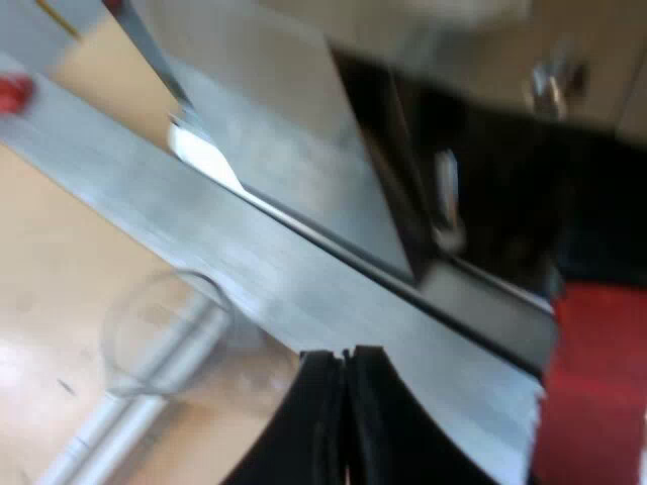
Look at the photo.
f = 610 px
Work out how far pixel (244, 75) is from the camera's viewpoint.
21.6 cm
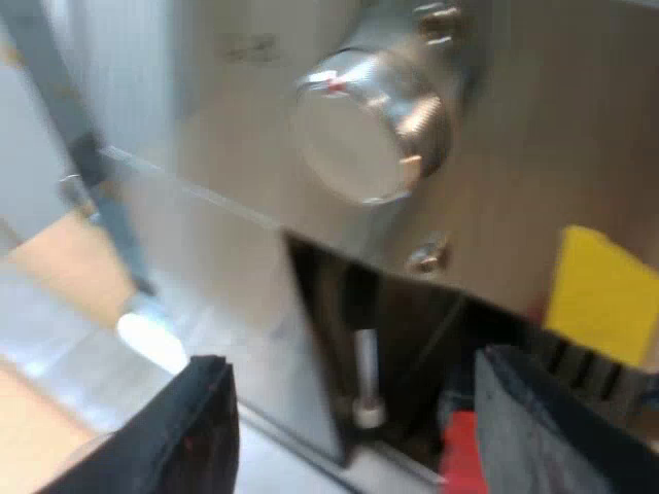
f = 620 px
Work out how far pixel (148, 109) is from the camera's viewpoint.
23.0 cm
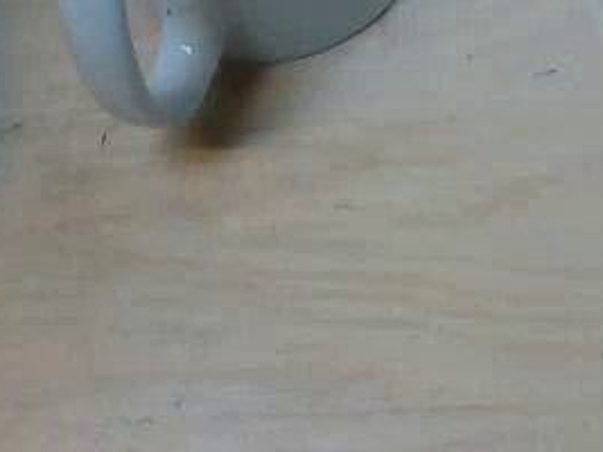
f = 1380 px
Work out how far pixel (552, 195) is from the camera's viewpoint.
32.7 cm
